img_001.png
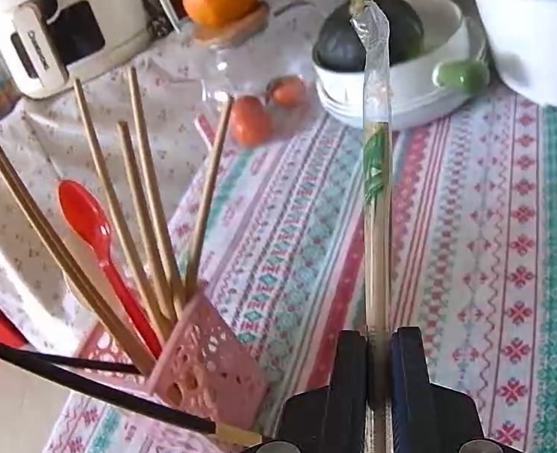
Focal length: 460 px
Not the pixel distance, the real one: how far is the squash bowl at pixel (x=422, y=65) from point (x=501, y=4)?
They're about 3.5in apart.
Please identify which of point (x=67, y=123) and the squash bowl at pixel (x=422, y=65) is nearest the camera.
It looks like the squash bowl at pixel (x=422, y=65) is nearer.
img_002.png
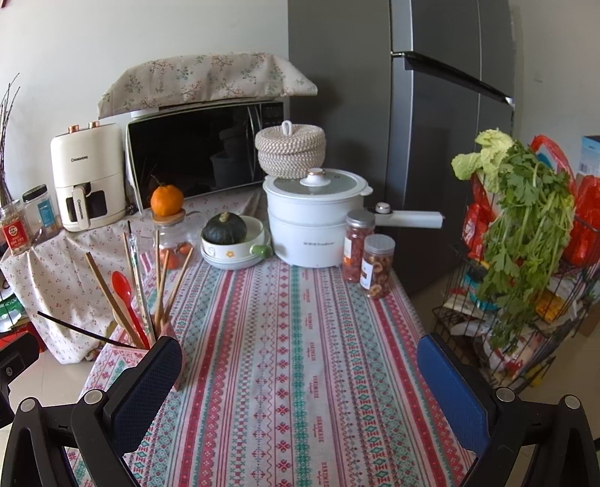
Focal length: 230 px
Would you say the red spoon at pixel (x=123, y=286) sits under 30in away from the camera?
yes
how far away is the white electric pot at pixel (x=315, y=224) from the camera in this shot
It's about 22.5in away.
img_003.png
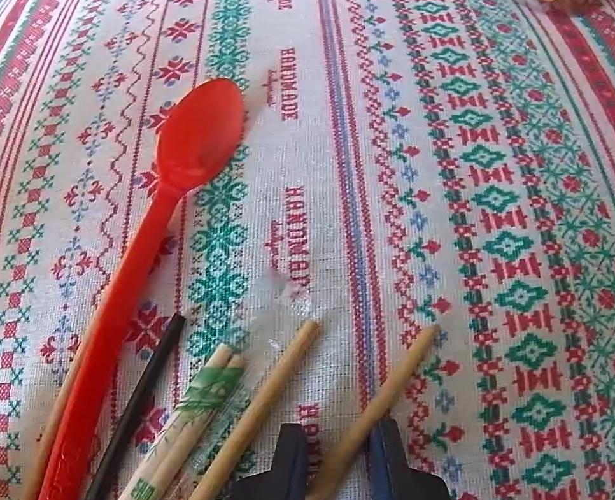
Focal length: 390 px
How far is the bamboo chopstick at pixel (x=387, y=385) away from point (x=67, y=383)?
approx 3.8in
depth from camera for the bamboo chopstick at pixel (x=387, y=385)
About 4.9in.
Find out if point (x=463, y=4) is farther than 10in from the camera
no
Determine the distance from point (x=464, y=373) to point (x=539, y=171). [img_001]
I'd say 7.3in.
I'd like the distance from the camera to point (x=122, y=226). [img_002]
It's 27.4in away.
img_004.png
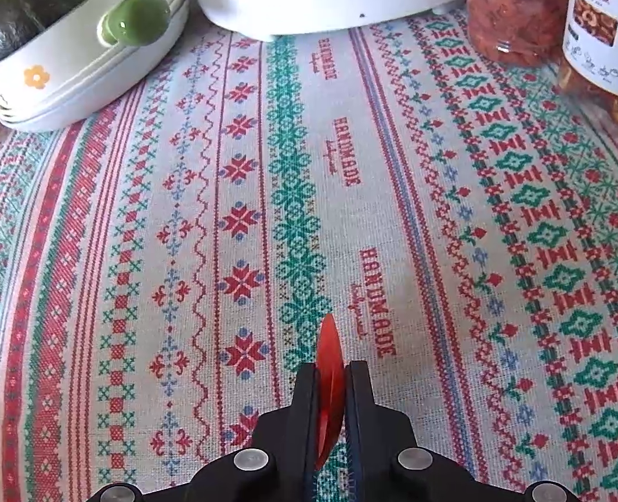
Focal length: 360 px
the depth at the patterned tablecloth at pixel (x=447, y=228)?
Around 6.0in.
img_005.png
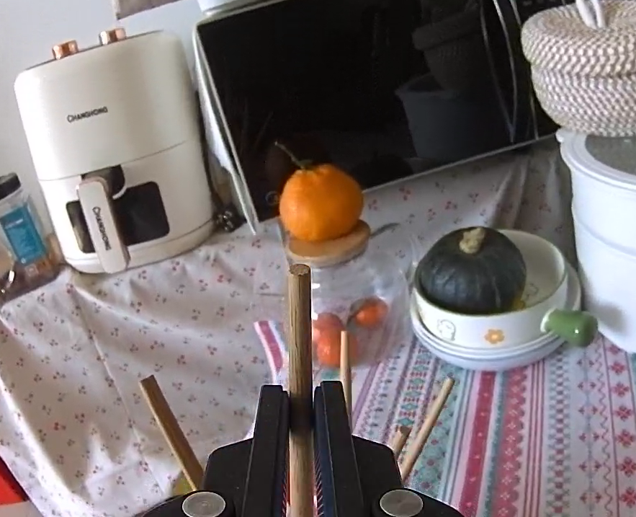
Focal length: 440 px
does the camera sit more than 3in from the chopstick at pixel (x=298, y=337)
yes
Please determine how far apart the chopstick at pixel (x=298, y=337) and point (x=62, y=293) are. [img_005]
25.4in or so.
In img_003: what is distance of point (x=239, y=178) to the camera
Looks like 6.4in.
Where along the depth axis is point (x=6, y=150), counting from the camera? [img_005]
Roughly 32.8in from the viewpoint.
